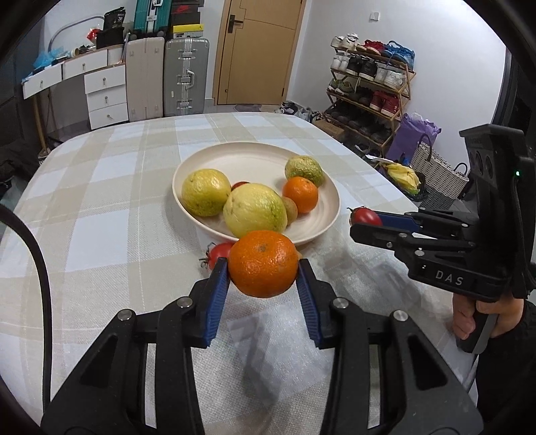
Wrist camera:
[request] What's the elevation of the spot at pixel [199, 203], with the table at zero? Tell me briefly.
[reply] It's 1.3 inches up.
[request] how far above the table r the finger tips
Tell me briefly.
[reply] The tips are 1.8 inches up.
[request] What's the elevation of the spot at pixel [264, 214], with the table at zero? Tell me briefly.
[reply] It's 1.9 inches up.
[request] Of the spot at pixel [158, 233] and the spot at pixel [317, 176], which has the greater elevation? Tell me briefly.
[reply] It's the spot at pixel [317, 176].
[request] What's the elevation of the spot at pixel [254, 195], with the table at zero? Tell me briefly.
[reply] It's 2.2 inches up.
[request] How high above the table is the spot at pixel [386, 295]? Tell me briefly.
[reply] Its height is 0.0 inches.
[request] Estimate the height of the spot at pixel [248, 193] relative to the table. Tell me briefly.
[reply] Its height is 2.2 inches.
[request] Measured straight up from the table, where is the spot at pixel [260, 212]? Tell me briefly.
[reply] It's 1.9 inches up.
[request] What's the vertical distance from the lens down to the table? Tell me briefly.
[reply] It's 6.2 inches up.
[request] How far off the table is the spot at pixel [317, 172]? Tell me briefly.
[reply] It's 1.5 inches up.
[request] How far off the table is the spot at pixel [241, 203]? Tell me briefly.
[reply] Its height is 2.0 inches.
